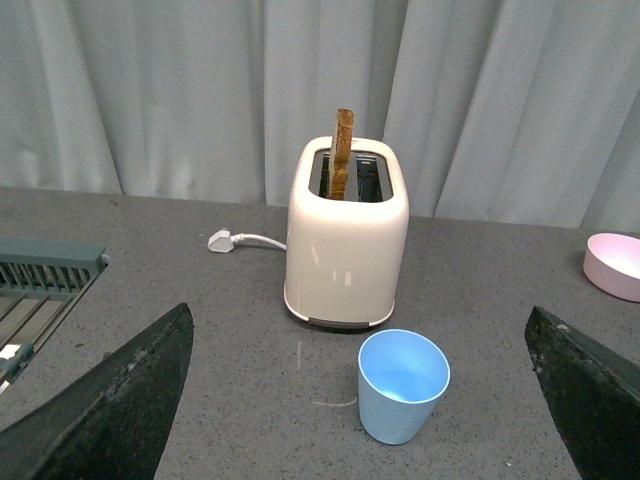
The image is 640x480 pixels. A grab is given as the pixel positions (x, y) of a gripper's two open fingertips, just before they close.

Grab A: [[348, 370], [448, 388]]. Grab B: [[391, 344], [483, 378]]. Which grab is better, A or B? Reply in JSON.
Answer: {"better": "A", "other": "finger_hits_object"}

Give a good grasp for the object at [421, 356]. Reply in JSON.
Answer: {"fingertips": [[350, 365], [449, 398]]}

